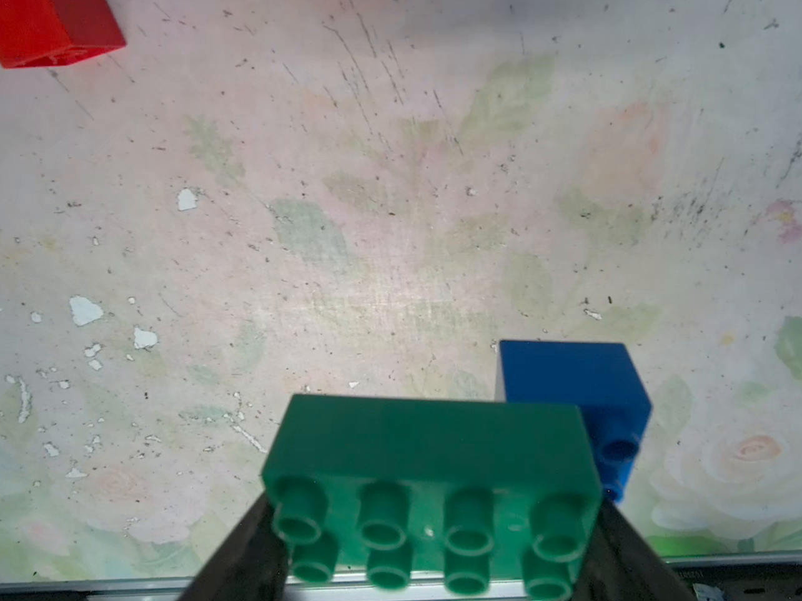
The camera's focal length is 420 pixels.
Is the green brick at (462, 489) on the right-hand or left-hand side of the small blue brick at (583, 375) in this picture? left
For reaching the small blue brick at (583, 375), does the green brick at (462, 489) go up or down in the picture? up
